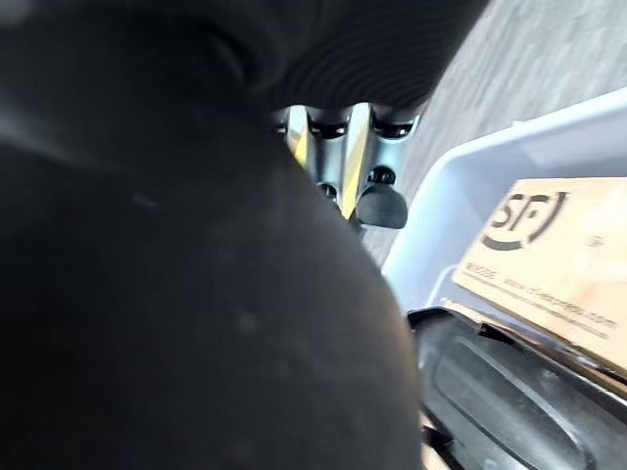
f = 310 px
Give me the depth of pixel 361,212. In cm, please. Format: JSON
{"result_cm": 12.5}
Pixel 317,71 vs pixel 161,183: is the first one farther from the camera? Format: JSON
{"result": true}
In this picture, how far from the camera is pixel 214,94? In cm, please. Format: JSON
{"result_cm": 5.4}
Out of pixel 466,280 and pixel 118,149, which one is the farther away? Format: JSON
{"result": "pixel 466,280"}
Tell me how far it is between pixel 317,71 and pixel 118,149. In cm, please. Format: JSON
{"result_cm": 4.6}
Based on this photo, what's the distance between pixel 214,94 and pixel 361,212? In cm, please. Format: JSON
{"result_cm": 8.2}
